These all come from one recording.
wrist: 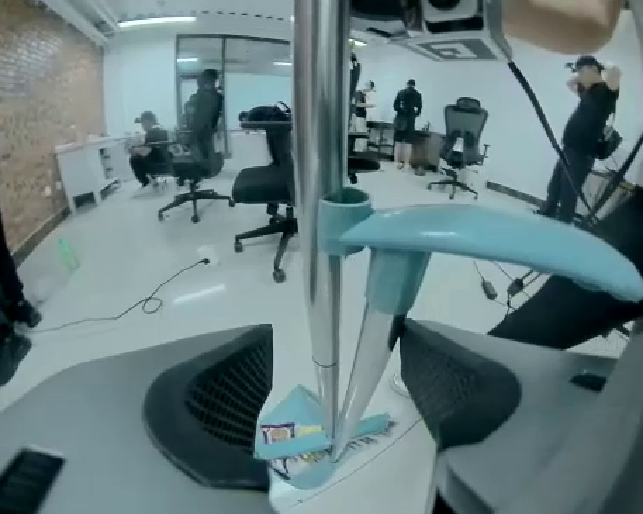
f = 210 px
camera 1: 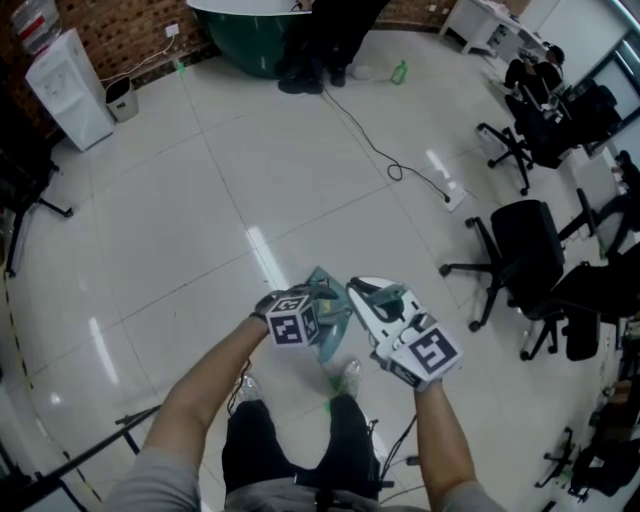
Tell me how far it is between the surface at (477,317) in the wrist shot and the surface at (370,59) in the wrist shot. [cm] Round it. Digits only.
525
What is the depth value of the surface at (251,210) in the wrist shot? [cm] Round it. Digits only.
174
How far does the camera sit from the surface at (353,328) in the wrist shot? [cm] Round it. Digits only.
81
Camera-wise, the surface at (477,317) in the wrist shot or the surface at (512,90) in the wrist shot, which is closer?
surface at (477,317) in the wrist shot
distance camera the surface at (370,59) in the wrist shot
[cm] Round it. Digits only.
336
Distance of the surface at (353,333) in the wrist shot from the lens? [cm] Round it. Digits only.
80
